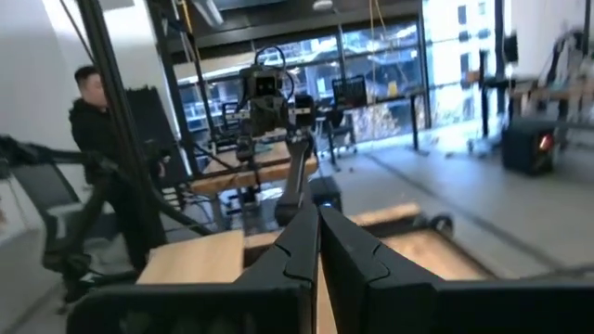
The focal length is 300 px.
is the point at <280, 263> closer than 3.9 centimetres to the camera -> No
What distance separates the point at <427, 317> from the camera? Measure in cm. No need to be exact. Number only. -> 4
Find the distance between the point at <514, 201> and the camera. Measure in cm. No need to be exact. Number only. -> 282
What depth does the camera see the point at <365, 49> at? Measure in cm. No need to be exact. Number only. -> 476
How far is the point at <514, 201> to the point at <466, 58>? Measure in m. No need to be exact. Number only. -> 2.85
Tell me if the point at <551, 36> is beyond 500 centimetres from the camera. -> No
